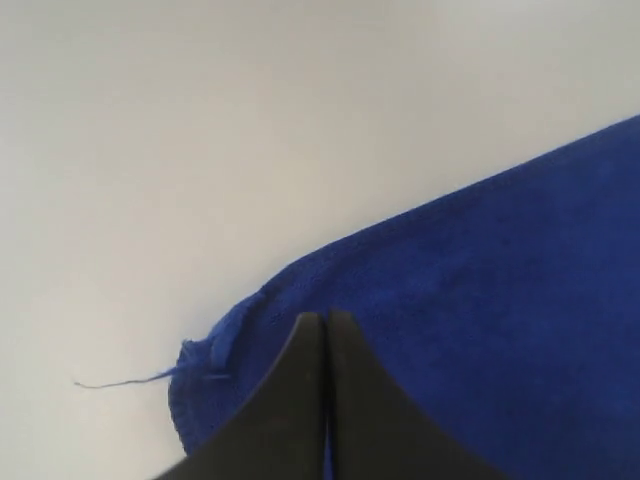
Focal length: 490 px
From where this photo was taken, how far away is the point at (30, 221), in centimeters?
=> Estimated at 19.9 centimeters.
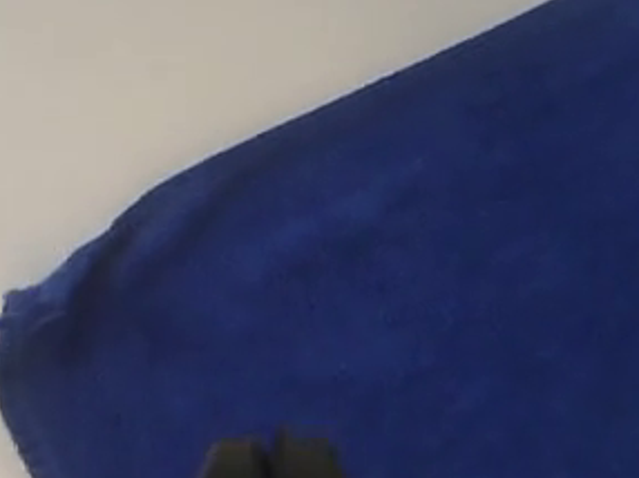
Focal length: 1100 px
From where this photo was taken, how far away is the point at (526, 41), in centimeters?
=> Estimated at 33.4 centimeters.
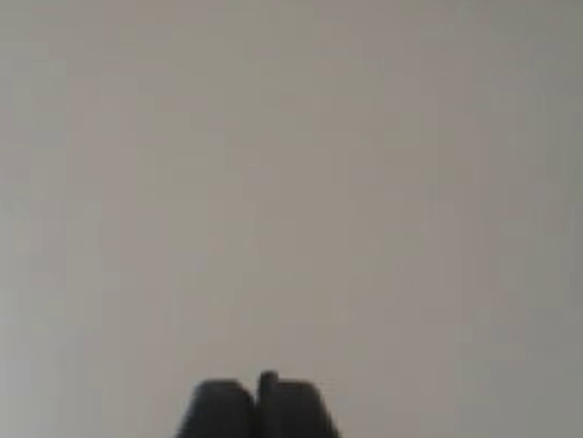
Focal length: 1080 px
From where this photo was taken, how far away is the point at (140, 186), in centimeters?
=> Estimated at 34.0 centimeters.
